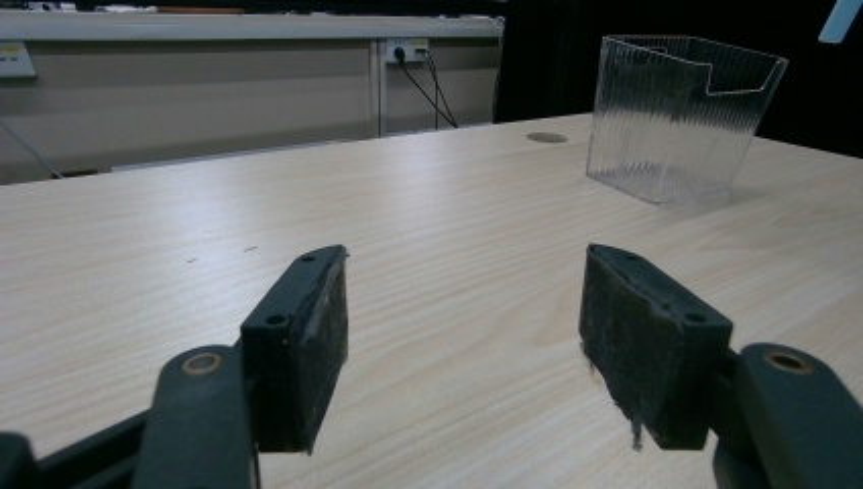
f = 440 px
In this image, is the container at 684,86 narrower than 85 millimeters? Return a boolean.
Answer: false
distance from camera to the container at 684,86?
Answer: 302 millimeters
